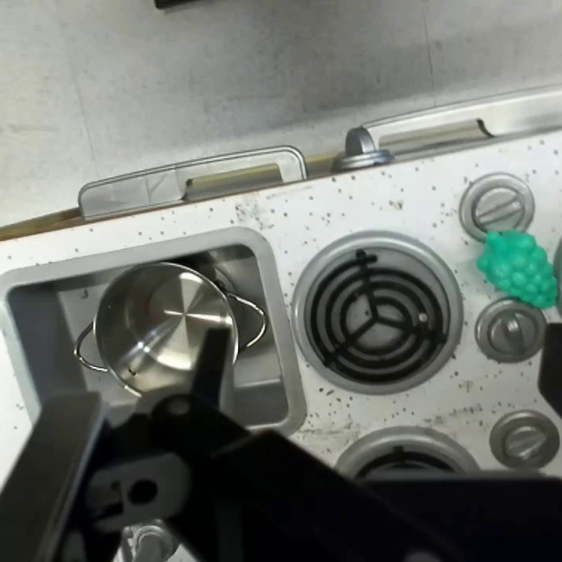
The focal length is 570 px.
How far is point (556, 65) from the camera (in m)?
0.904
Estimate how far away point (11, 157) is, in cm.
102.6
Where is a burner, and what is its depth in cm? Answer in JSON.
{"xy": [378, 318], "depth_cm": 45.1}
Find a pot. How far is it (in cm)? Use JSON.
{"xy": [163, 303], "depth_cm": 50.3}
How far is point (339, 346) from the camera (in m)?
0.459
